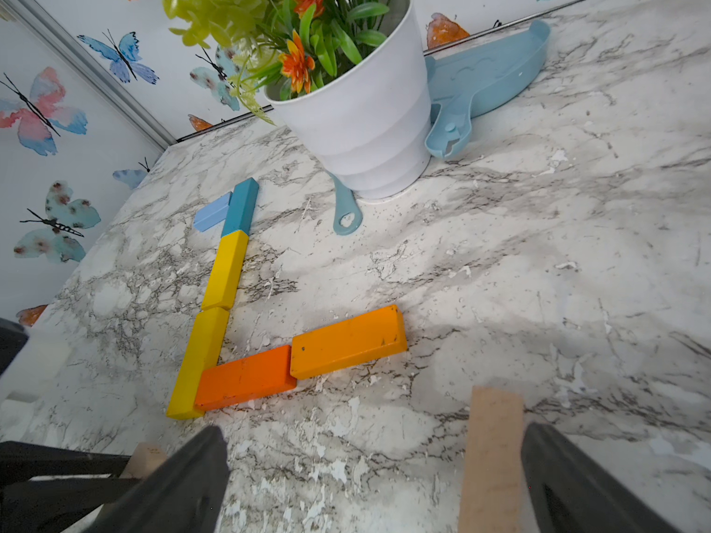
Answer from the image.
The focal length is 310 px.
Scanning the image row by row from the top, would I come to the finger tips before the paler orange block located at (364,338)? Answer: No.
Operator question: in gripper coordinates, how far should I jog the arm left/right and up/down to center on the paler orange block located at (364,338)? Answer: Shift 0.2 in left and 2.0 in down.
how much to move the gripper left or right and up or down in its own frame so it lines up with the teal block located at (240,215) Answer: The gripper should go 6.1 in left and 1.1 in down.
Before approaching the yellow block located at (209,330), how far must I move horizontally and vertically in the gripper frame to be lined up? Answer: It's 5.9 in left and 3.6 in down.
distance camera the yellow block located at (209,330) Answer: Close to 11.5 in.
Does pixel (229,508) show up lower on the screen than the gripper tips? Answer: Yes.
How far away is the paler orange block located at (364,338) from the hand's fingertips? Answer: My estimate: 4.8 in.
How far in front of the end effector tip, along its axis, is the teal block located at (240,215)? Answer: Around 11.6 in to go.
